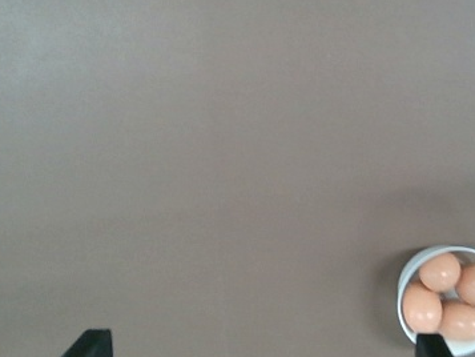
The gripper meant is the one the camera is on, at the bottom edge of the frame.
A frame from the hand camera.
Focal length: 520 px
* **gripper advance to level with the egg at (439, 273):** 347 mm
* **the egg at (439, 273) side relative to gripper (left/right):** Right
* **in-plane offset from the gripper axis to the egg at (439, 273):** Right 153 mm, down 100 mm
